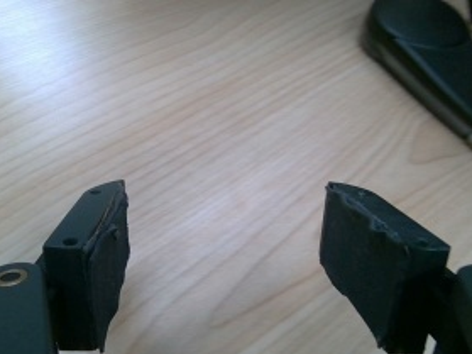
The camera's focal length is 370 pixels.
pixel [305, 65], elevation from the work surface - 0.0 cm
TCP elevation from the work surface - 1.8 cm
